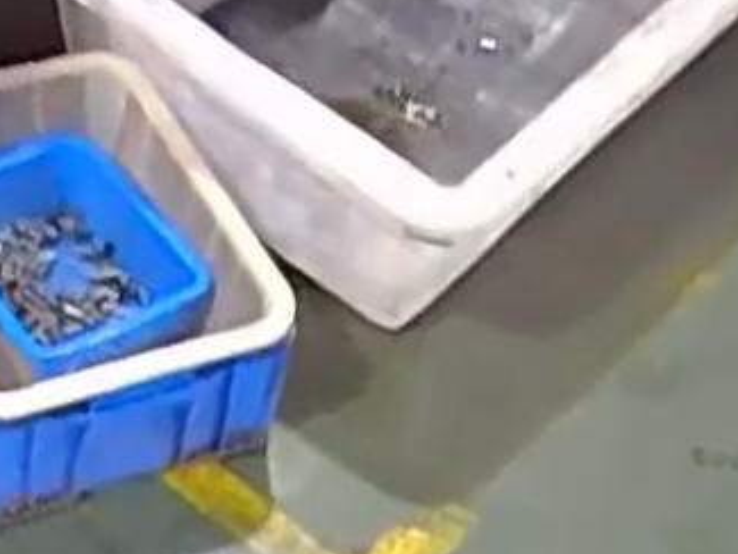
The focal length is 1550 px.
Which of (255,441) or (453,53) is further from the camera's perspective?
(453,53)

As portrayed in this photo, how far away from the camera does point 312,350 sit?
1823 mm

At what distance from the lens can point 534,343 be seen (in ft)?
5.924

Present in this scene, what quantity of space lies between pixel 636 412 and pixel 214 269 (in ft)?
1.697

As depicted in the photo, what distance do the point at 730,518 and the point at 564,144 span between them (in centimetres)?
47.5

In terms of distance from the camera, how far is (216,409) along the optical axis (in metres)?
1.600

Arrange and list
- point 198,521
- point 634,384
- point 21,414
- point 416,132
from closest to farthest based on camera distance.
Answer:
point 21,414, point 198,521, point 634,384, point 416,132

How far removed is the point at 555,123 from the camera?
63.31 inches

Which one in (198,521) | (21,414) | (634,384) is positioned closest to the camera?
(21,414)

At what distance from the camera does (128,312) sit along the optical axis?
65.82 inches

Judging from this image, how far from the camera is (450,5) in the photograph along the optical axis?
7.196 feet

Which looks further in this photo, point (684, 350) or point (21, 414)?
point (684, 350)

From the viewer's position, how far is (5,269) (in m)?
1.744

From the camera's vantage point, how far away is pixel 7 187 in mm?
1742

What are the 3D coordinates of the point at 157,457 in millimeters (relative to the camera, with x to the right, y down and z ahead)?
(-224, 191, 1626)

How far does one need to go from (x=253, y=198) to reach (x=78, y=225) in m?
0.206

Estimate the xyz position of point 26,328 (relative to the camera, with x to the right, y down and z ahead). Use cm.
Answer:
(-37.0, 5.5, 165.7)

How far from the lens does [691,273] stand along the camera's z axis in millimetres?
1997

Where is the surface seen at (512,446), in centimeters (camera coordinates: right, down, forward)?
(15.8, 18.7, 171.3)

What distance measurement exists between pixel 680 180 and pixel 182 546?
92.9 centimetres

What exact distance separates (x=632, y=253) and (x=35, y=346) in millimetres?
799

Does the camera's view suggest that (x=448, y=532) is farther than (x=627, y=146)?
No

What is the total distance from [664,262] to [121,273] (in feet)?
2.353
